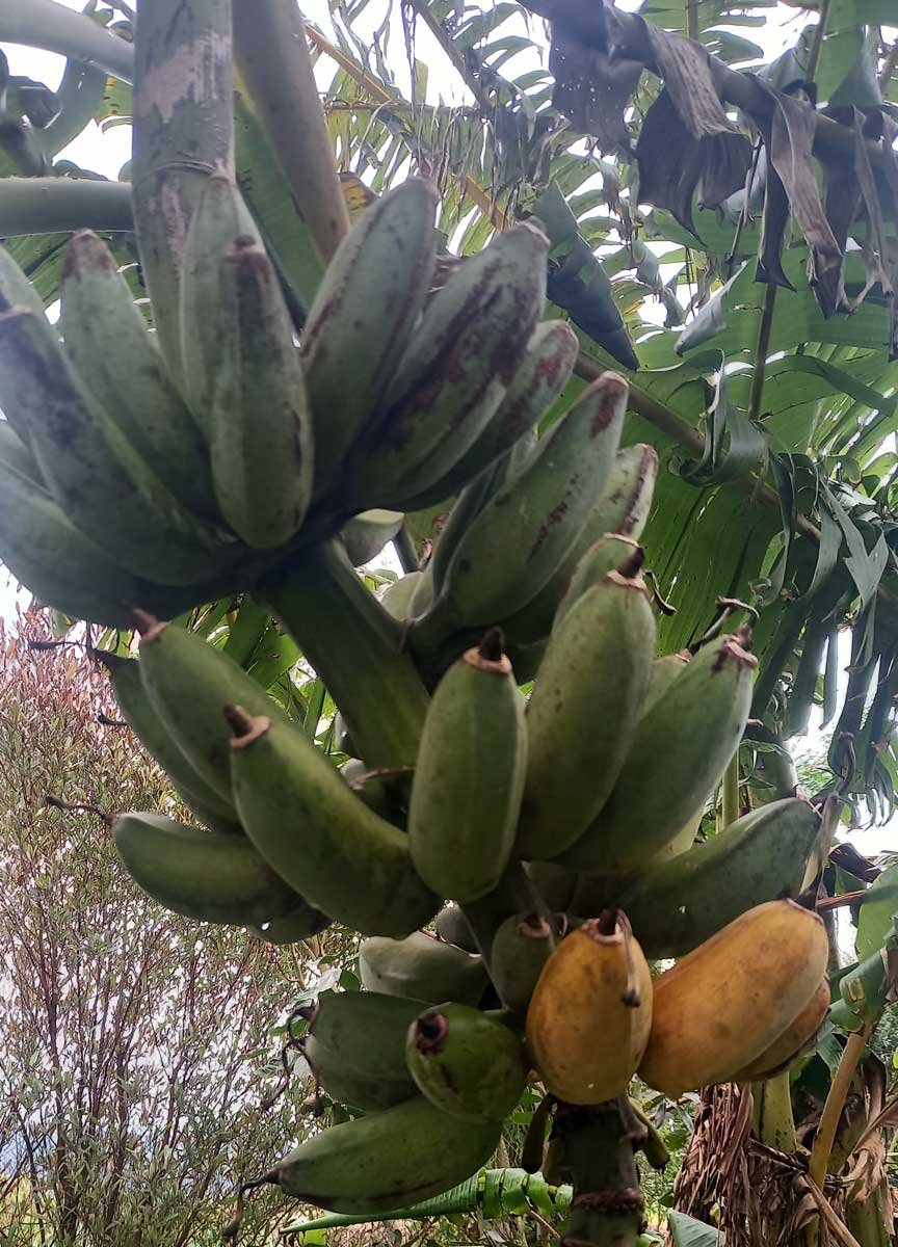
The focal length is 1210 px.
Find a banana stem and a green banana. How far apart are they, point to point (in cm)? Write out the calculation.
Banana stem: pixel (353, 651), depth ≈ 57.5 cm
Green banana: pixel (367, 319), depth ≈ 53.0 cm
Gap across the image ≈ 14.6 cm
Depth gap = 57.5 - 53.0 = 4.5 cm
Distance = √(gap across the image² + depth gap²) = √(14.6² + 4.5²) = 15.3 cm
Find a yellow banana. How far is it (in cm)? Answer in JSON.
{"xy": [734, 998], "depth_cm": 49.7}
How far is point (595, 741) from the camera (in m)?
0.506
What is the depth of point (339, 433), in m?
0.543
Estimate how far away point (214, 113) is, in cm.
56.5
